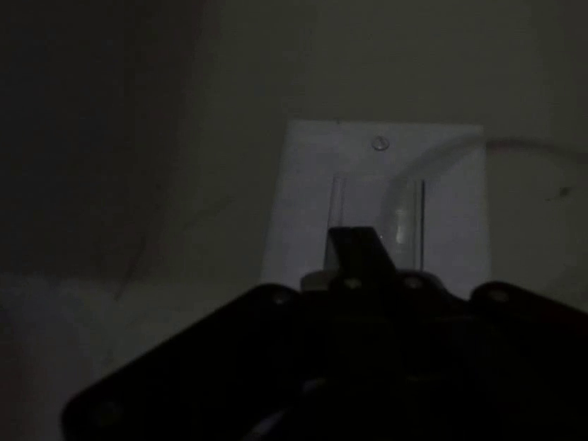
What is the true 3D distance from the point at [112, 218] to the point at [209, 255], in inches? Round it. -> approx 2 inches
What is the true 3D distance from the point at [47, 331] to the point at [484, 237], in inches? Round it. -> approx 7 inches
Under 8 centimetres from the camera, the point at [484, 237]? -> No
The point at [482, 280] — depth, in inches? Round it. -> It's about 7 inches away.
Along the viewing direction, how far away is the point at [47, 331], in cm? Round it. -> Roughly 19 centimetres from the viewpoint.
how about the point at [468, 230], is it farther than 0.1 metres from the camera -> Yes
